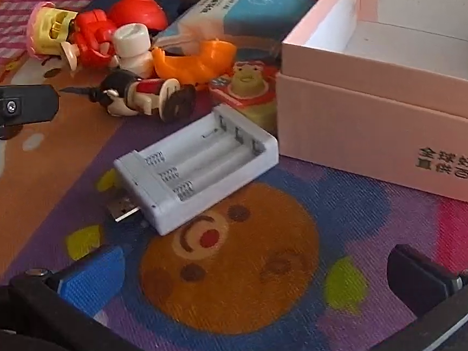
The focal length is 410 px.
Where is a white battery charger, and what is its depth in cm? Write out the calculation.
Pixel: (195, 173)
Edge pixels: (133, 201), (262, 129)
Size in the image = √((262 - 133)² + (201 - 129)²) = 148 px
Physical size ≈ 7.7 cm
Depth = focal length × physical size / size in the image = 410 × 7.7 / 148 = 21.3 cm
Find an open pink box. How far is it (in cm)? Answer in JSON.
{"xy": [465, 110], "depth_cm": 16.2}
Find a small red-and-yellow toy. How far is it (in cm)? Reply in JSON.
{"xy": [246, 85], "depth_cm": 24.3}
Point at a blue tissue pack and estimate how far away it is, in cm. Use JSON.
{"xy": [244, 7], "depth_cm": 28.0}
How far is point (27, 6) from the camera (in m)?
0.482
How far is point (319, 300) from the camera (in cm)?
15.9
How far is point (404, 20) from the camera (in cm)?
33.0
